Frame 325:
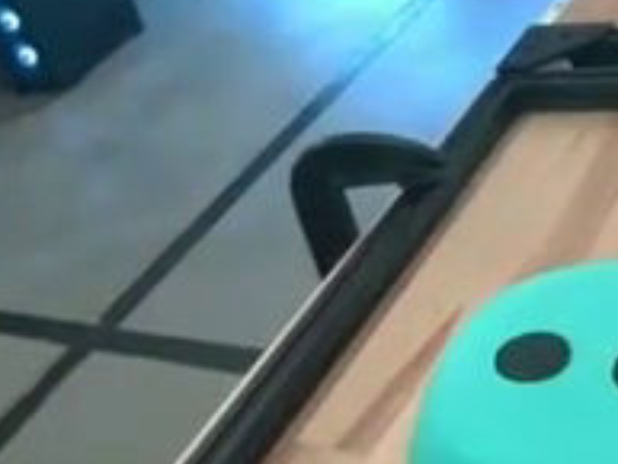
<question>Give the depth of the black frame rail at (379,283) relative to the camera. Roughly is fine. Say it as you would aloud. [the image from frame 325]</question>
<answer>fifty-five centimetres</answer>
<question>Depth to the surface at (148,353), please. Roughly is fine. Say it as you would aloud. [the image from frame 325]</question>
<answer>two hundred twenty-one centimetres</answer>
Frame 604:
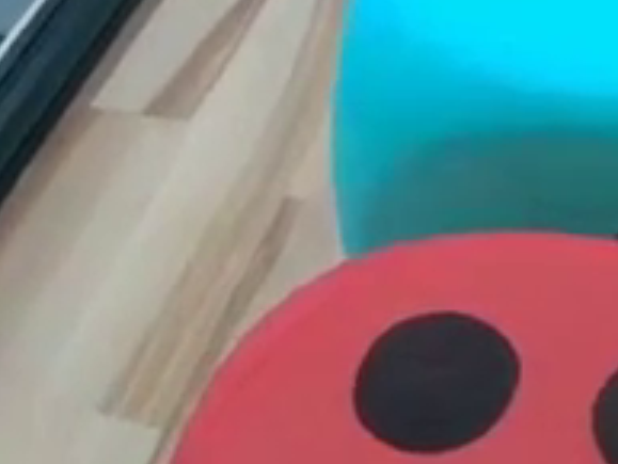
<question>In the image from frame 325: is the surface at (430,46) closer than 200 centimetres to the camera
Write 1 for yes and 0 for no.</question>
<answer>0</answer>
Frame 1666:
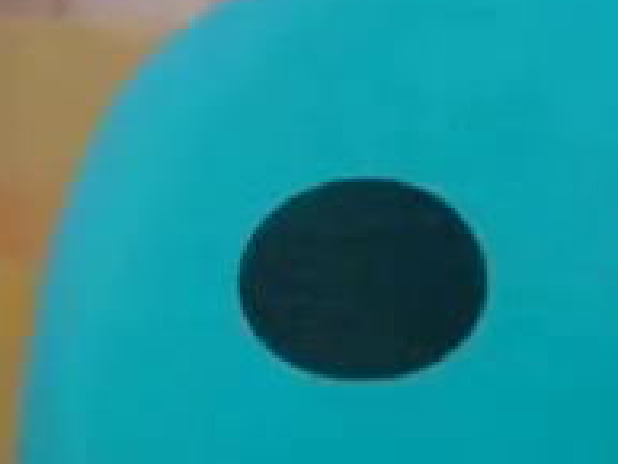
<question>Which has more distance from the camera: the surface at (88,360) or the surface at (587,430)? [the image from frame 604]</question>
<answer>the surface at (88,360)</answer>
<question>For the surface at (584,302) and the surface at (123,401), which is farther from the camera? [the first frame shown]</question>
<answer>the surface at (123,401)</answer>
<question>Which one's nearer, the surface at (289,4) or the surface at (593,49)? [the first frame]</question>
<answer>the surface at (593,49)</answer>
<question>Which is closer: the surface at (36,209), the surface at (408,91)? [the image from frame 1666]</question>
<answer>the surface at (408,91)</answer>
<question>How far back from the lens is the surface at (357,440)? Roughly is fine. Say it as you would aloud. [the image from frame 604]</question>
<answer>ten centimetres</answer>
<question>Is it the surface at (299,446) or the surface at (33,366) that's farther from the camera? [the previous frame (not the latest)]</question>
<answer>the surface at (33,366)</answer>
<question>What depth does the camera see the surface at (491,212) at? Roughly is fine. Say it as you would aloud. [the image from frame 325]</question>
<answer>fifty-eight centimetres</answer>
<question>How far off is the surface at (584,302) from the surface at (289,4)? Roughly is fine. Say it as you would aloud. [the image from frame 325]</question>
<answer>three hundred sixty centimetres</answer>
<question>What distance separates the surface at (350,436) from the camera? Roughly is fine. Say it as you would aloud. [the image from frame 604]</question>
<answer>ten centimetres</answer>
